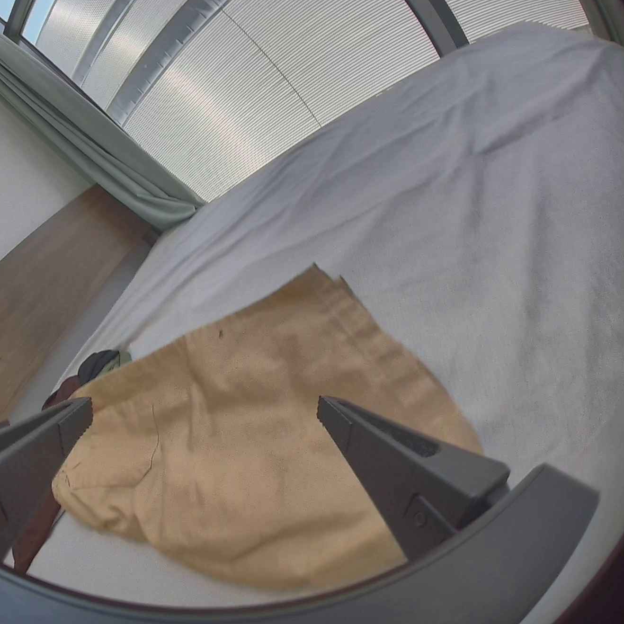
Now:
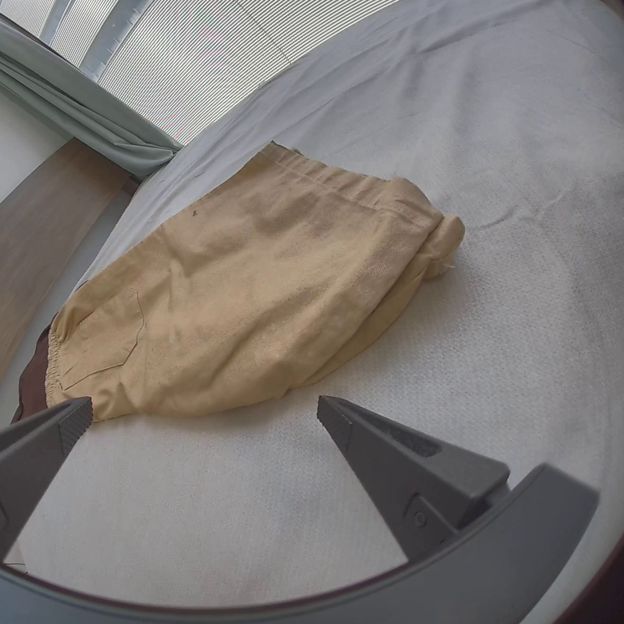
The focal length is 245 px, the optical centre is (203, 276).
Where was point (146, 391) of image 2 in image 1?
[162, 538]
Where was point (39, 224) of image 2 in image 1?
[55, 270]
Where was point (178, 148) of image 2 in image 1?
[200, 205]
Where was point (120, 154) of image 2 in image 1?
[142, 205]
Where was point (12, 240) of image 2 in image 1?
[26, 285]
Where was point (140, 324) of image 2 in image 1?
[155, 443]
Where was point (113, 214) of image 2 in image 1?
[130, 265]
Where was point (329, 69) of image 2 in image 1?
[367, 151]
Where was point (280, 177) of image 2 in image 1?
[321, 318]
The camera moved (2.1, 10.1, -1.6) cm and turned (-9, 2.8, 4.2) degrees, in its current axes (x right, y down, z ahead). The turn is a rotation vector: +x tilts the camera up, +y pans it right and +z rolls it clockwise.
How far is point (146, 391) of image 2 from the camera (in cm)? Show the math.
In image 1: (162, 538)
Lens distortion: too large to triangulate
Depth ≈ 18.9 cm
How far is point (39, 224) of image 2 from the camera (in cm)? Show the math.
In image 1: (55, 270)
Lens distortion: too large to triangulate
Depth ≈ 92.6 cm
